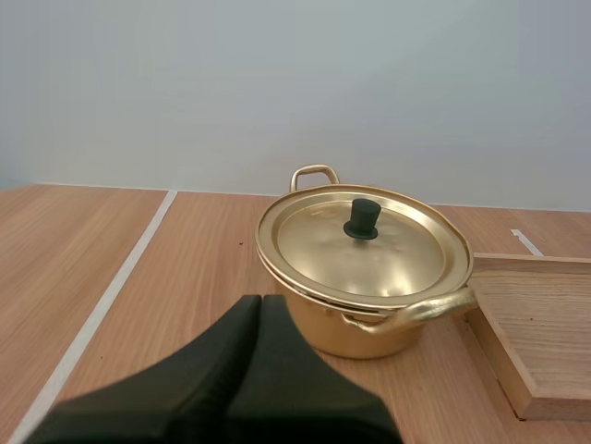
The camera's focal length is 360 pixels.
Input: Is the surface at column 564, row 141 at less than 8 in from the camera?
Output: no
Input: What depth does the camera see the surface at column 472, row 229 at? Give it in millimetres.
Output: 454
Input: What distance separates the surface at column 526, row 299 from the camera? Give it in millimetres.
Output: 331
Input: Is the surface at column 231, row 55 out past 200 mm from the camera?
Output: yes
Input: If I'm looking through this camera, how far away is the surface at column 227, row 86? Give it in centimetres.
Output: 42.1
